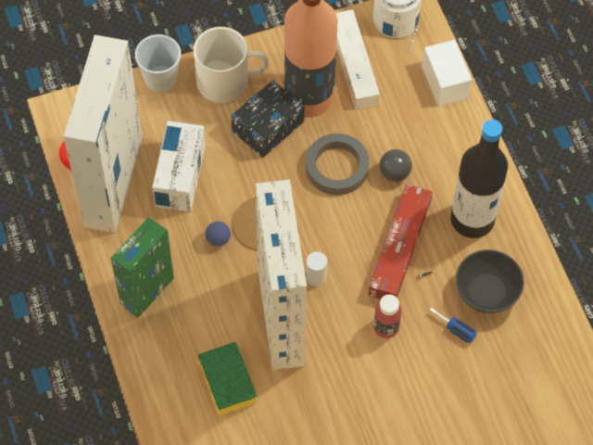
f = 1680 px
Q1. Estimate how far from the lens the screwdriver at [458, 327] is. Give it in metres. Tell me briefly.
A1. Looks like 2.73 metres.

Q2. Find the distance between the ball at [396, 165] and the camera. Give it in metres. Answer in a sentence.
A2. The camera is 2.83 metres from the ball at [396, 165].

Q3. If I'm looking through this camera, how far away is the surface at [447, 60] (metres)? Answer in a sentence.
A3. Its depth is about 2.91 metres.

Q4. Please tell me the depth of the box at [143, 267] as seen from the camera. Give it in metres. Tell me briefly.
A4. Close to 2.64 metres.

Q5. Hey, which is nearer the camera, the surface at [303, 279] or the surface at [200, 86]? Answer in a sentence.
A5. I'd say the surface at [303, 279].

